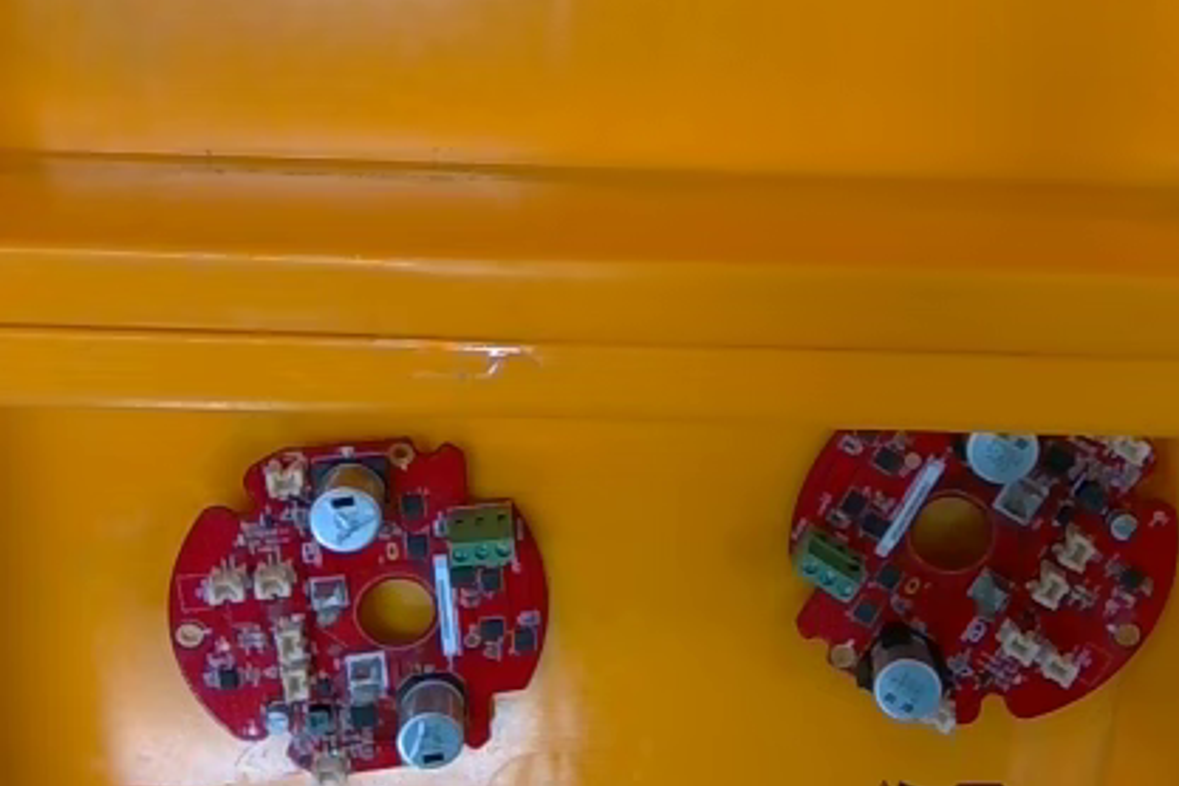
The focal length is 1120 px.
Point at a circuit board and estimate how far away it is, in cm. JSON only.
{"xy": [295, 614], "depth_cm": 27.0}
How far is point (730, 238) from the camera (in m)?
0.21
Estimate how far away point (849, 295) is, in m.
0.19
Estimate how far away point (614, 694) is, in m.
0.29
